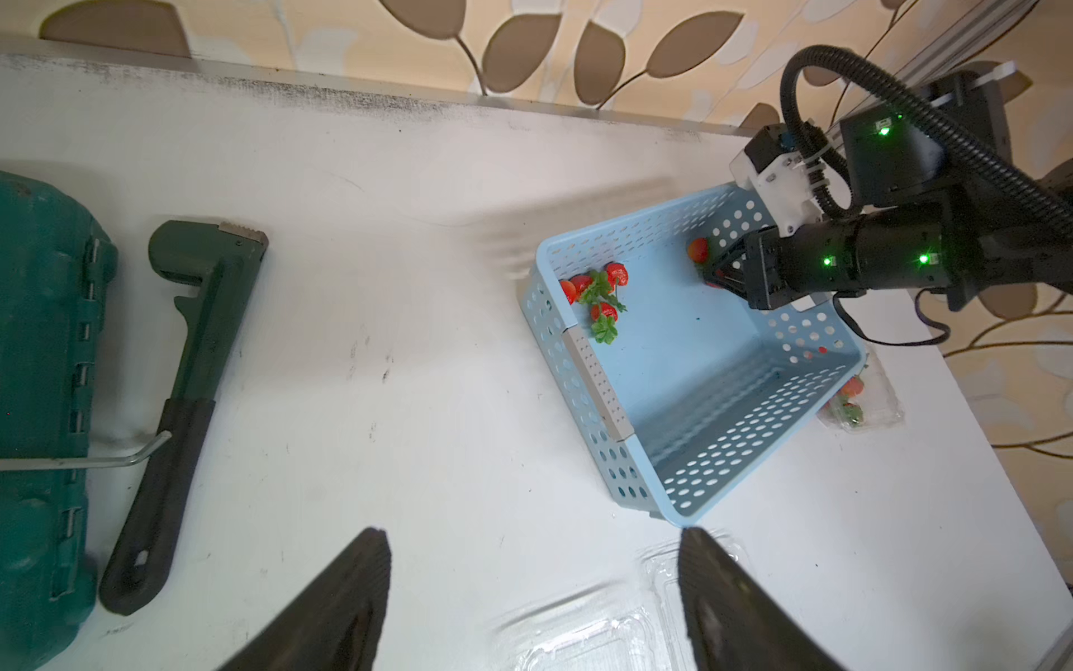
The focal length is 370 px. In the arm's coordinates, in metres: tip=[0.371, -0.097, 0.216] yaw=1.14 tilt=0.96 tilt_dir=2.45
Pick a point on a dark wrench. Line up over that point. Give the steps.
Dark wrench: at (180, 406)
Where the gripper would land: (436, 529)
Gap right in the picture ≈ -0.163 m
Gap up in the picture ≈ 0.065 m
Picture right, in the arm's axes = (cos(yaw), sin(yaw)) = (cos(1.14), sin(1.14)) = (0.418, 0.909)
Picture up, in the arm's axes = (-sin(yaw), cos(yaw)) = (-0.909, 0.418)
Move = gap right * picture right + gap up * picture up = -0.163 * (0.418, 0.909) + 0.065 * (-0.909, 0.418) = (-0.127, -0.121) m
New position = tip + move = (0.371, -0.097) + (-0.127, -0.121) = (0.244, -0.218) m
Length of the move = sqrt((-0.127)^2 + (-0.121)^2) = 0.175 m
Lined up before moving (within 0.02 m)? 0.175 >= 0.02, so no
